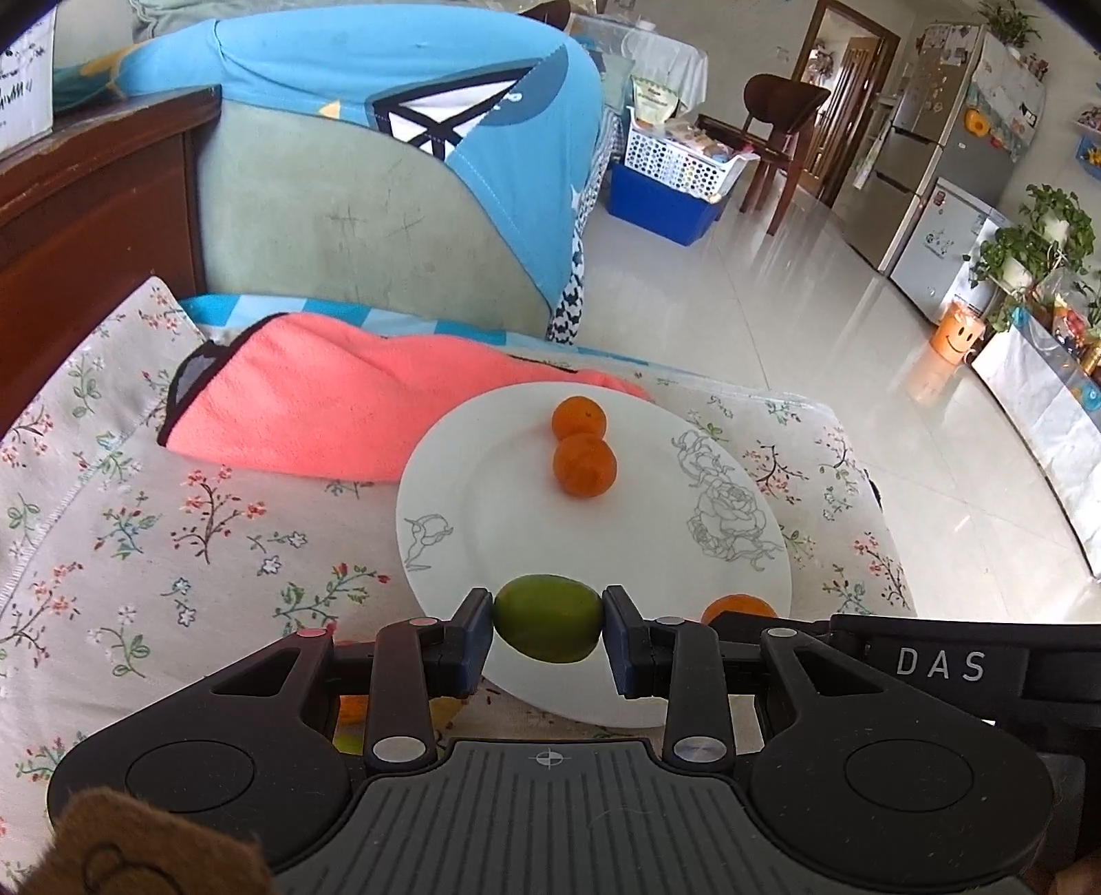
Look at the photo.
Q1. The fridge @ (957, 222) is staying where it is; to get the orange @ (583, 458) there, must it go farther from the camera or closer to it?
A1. farther

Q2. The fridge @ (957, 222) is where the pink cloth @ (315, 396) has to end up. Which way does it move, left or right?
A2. right

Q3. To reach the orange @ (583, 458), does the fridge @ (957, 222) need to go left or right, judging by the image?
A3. left

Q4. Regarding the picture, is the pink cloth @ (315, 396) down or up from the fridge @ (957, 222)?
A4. down

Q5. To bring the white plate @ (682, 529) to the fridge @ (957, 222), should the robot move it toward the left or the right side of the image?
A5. right

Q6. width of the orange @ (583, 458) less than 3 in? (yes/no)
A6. yes

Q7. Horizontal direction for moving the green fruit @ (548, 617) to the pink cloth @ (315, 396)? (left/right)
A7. left

